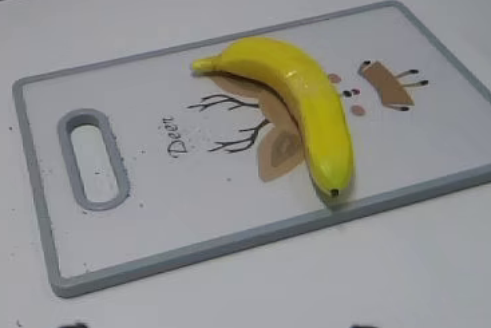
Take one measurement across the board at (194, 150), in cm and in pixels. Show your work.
True size: about 36.4 cm
Opposite edges: (32, 191), (476, 80)
Size in the image = sqrt((476 - 32)^2 + (191 - 80)^2) = 458 px
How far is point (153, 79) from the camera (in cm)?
55.2
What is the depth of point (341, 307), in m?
0.407
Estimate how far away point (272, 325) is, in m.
0.399
